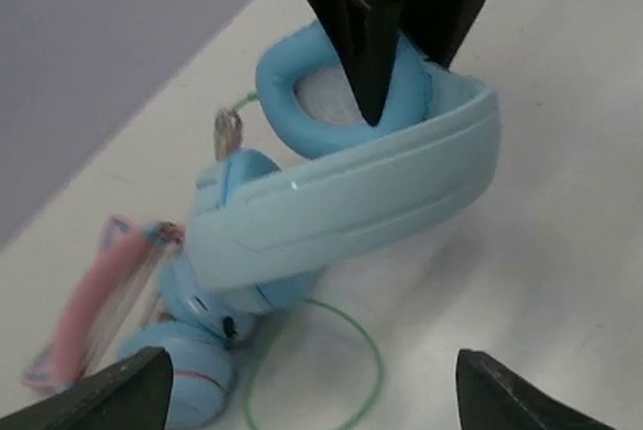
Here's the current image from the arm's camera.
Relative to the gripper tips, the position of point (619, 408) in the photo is lower.
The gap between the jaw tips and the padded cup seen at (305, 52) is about 24.5 cm.
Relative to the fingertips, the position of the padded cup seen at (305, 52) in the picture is higher.
